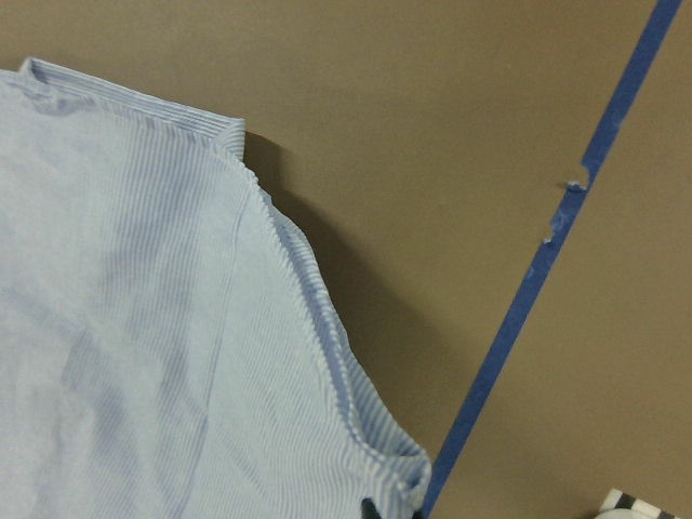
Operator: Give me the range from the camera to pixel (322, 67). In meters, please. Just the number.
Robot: 0.273
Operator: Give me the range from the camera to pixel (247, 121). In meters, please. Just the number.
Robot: 0.284
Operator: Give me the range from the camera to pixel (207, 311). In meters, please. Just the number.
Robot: 0.258
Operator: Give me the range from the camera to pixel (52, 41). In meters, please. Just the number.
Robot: 0.300
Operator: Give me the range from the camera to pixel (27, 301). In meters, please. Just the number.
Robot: 0.286
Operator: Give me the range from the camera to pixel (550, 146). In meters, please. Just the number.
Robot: 0.250
